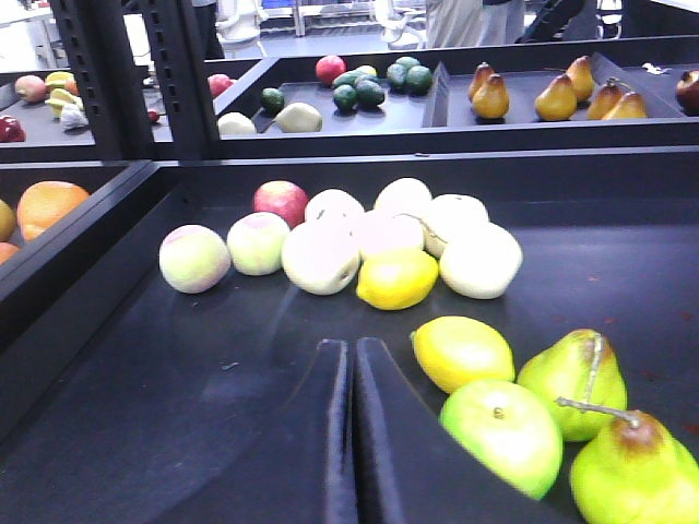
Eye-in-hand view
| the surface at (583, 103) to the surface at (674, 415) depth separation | 29 inches. |
